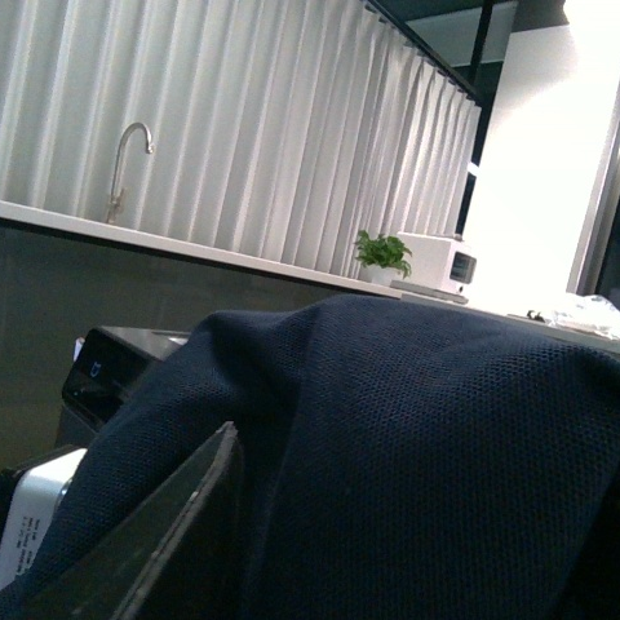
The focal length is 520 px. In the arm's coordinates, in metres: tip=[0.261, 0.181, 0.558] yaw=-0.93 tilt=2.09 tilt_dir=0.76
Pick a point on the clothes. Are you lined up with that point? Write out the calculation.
Clothes: at (441, 376)
Spot straight below the gripper: (378, 431)
Error right in the picture: about 0.005 m
Error up in the picture: about -0.020 m (measured parallel to the ground, though from here the point appears above the landing spot)
Picture right, in the arm's axes = (cos(yaw), sin(yaw)) = (cos(-0.93), sin(-0.93)) = (0.598, -0.802)
Picture up, in the arm's axes = (-sin(yaw), cos(yaw)) = (0.802, 0.598)
Move = error right * picture right + error up * picture up = 0.005 * (0.598, -0.802) + (-0.020) * (0.802, 0.598) = (-0.013, -0.016) m
Target = tip + move = (0.261, 0.181) + (-0.013, -0.016) = (0.248, 0.165) m
Distance to move = sqrt((-0.013)^2 + (-0.016)^2) = 0.021 m
Lined up (within 0.02 m)? 0.021 >= 0.02, so no
